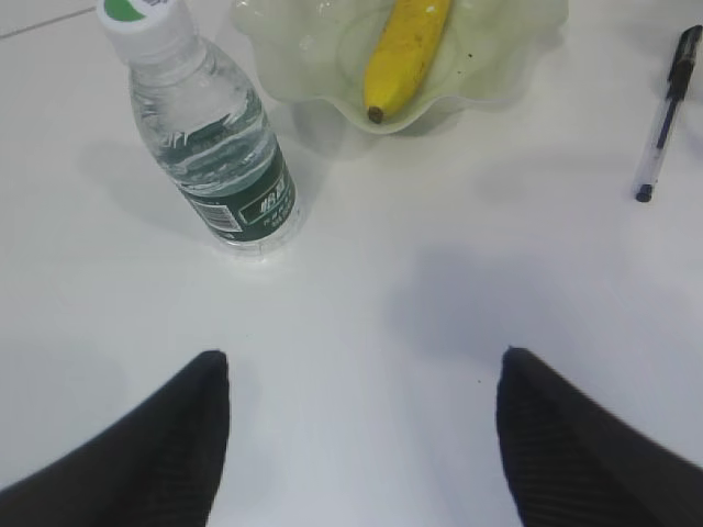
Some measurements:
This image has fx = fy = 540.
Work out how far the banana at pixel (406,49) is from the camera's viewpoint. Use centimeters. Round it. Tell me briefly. Seen from the camera, the banana at pixel (406,49) lies at a depth of 36cm.
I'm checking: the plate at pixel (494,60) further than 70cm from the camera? no
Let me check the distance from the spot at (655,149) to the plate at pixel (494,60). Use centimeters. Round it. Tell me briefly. The plate at pixel (494,60) lies at a distance from the spot at (655,149) of about 12cm.
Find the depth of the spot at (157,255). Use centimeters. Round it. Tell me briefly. The spot at (157,255) has a depth from the camera of 35cm.
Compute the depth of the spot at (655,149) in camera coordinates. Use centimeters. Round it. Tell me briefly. The spot at (655,149) appears at a camera distance of 35cm.
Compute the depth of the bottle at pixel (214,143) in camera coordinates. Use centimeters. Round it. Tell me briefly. The bottle at pixel (214,143) has a depth from the camera of 25cm.
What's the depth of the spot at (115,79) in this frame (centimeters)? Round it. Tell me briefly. The camera sees the spot at (115,79) at a depth of 42cm.
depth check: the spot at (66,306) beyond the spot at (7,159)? no
